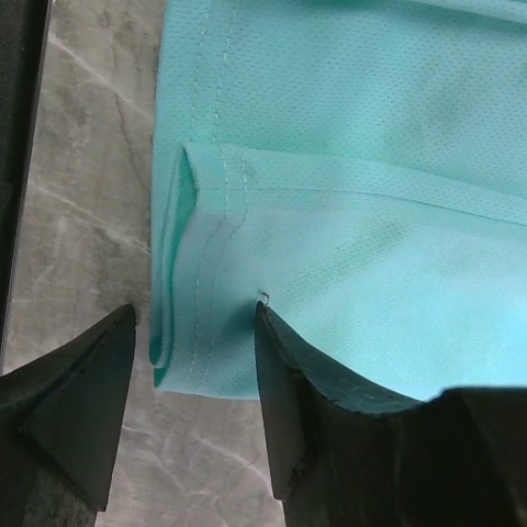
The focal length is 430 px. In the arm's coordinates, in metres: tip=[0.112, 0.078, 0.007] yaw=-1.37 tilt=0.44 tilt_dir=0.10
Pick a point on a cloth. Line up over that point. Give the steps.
Cloth: pixel (351, 148)
Where the gripper would land: (193, 314)
Offset right in the picture ≈ 0.050 m
Offset up in the picture ≈ 0.055 m
Picture right, in the arm's axes = (cos(yaw), sin(yaw)) = (cos(-1.37), sin(-1.37)) = (0.199, -0.980)
Picture up, in the arm's axes = (-sin(yaw), cos(yaw)) = (0.980, 0.199)
Move = offset right × picture right + offset up × picture up = 0.050 × (0.199, -0.980) + 0.055 × (0.980, 0.199) = (0.064, -0.038) m
Goal = tip + move = (0.112, 0.078) + (0.064, -0.038) = (0.176, 0.040) m
Distance to move = √(0.064² + (-0.038)²) = 0.074 m
Lined up already (within 0.02 m)? 0.074 ≥ 0.02, so no
